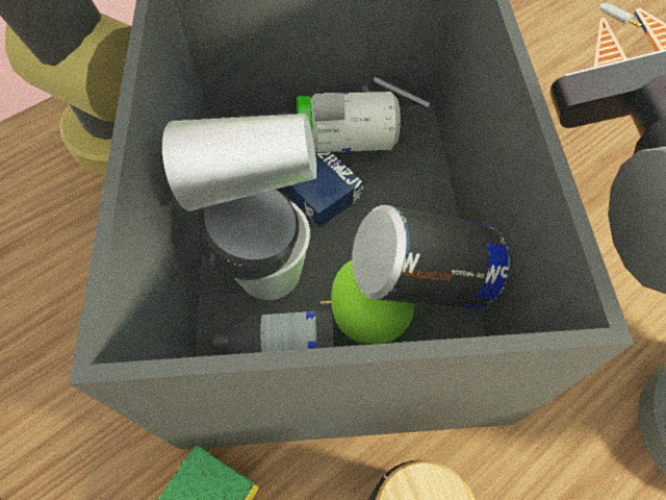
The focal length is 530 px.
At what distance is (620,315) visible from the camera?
0.952ft

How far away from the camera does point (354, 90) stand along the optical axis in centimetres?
63.2

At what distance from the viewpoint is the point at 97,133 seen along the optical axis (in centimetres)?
59.0

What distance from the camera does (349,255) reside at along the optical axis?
21.93 inches

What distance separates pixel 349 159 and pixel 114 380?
408mm

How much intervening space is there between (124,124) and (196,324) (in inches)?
8.73

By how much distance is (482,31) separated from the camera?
46.2cm

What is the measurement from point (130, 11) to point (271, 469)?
2.401 ft

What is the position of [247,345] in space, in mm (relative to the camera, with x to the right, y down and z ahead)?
(-76, 84, 464)

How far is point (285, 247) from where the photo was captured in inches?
17.33

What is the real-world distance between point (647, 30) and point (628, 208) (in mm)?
207

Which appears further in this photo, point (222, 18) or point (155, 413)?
point (222, 18)

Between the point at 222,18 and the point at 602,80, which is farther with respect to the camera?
the point at 222,18

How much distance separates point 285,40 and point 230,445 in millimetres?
410

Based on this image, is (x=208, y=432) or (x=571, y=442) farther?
(x=571, y=442)

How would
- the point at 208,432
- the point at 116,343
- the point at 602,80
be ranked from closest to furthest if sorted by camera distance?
1. the point at 116,343
2. the point at 208,432
3. the point at 602,80

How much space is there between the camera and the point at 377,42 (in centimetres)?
57.3

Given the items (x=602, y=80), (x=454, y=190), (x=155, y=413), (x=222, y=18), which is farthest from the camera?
(x=454, y=190)

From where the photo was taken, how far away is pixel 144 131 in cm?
39.5

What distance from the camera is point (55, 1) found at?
446 millimetres

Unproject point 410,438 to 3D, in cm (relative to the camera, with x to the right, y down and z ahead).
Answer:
(6.9, 16.8, 47.0)

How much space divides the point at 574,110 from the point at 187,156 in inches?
12.86

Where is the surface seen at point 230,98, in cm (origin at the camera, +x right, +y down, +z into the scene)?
(-12.3, -18.1, 63.0)
